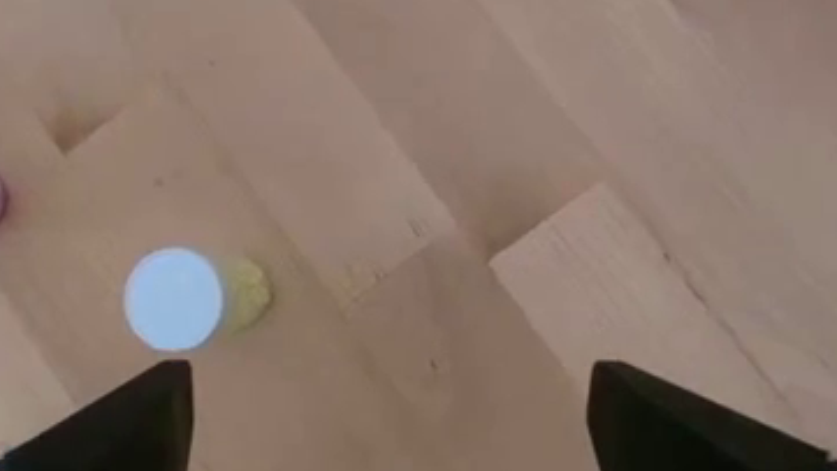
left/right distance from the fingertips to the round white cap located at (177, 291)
left: 0.051 meters
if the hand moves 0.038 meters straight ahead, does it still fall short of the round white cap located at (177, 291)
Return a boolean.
true
